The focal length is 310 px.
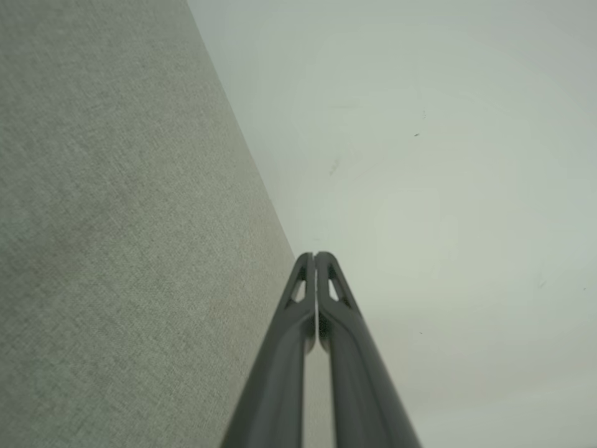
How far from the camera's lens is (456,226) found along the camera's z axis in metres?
0.644

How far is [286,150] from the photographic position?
58.9cm

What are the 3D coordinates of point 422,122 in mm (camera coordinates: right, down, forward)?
(220, -180, 533)

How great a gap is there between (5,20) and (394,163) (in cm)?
55.2

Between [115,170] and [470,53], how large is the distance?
1.756 ft

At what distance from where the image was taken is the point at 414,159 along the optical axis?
0.573 meters

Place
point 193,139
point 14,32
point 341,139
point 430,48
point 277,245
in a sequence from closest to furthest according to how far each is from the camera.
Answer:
point 14,32 < point 193,139 < point 277,245 < point 430,48 < point 341,139

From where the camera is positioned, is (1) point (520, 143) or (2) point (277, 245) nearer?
(2) point (277, 245)

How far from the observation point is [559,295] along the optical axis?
0.713 meters

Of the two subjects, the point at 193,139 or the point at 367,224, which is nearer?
the point at 193,139

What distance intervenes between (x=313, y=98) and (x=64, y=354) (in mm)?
501

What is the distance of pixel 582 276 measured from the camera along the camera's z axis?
2.174 ft

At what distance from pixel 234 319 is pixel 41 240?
147 mm

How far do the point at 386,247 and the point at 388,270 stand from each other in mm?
70

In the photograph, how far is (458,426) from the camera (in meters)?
1.014

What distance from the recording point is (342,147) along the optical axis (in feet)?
1.880

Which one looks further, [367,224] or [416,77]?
[367,224]

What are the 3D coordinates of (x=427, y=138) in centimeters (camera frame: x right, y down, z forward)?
(23.5, -15.6, 54.7)

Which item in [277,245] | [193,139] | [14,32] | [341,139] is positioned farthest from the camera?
[341,139]

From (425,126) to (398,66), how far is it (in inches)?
4.50

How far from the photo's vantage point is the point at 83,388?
0.443ft

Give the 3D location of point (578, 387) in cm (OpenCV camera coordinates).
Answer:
(75.8, 44.5, 78.7)

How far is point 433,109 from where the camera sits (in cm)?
51.9
